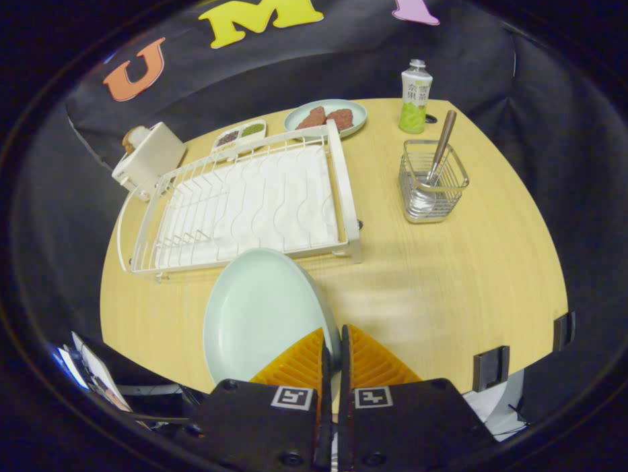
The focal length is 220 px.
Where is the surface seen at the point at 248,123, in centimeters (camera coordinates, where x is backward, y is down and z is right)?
(-53.3, -37.8, -20.2)

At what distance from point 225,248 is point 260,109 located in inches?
22.68

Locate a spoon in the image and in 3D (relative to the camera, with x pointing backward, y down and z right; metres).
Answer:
(441,150), at (-0.234, -0.135, 0.167)

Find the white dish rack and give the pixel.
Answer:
[251, 197]

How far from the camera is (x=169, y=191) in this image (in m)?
0.47

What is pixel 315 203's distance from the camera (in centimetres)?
33.4

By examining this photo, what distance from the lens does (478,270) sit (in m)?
0.23

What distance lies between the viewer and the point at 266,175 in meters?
0.39

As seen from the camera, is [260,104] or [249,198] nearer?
[249,198]

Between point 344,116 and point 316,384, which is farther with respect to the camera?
point 344,116

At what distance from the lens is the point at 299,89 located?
53.4 cm

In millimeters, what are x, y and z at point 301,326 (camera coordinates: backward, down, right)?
(-162, 84, -12)

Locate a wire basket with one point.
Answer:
(433, 183)

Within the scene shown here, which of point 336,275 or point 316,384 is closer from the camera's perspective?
point 316,384

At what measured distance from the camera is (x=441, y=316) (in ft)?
0.72

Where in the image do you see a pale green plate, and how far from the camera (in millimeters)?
(259, 311), 197 millimeters

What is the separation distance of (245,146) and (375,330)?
0.44m

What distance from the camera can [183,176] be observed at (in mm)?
484

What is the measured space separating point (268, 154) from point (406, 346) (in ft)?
1.51

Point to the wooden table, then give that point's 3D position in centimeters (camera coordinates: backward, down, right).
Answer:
(441,278), at (-24.4, 6.3, 16.5)

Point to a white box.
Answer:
(149,156)

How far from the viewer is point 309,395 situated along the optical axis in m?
0.06

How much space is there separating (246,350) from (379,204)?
0.29m
